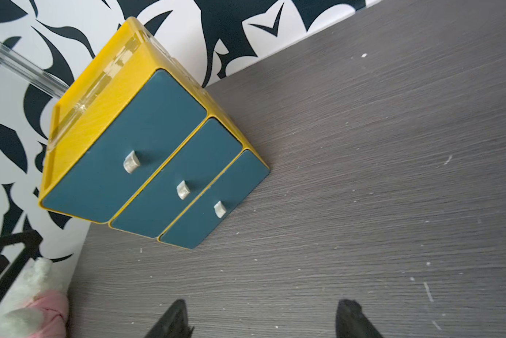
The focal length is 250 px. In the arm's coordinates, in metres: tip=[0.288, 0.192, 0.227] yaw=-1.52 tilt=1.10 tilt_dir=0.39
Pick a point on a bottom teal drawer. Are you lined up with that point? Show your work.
Bottom teal drawer: pixel (247, 171)
Spot straight below the gripper: (383, 323)
Offset right in the picture ≈ -0.145 m
Offset up in the picture ≈ 0.185 m
Picture right, in the arm's axes = (cos(yaw), sin(yaw)) = (cos(-1.52), sin(-1.52)) = (0.051, -0.999)
Picture up, in the arm's axes = (-sin(yaw), cos(yaw)) = (0.999, 0.051)
Move = offset right · picture right + offset up · picture up = -0.145 · (0.051, -0.999) + 0.185 · (0.999, 0.051) = (0.177, 0.154) m
Target = tip + move = (0.288, 0.192) + (0.177, 0.154) = (0.465, 0.346) m
Length of the move = √(0.177² + 0.154²) = 0.235 m
Lined up (within 0.02 m)? 0.235 ≥ 0.02, so no
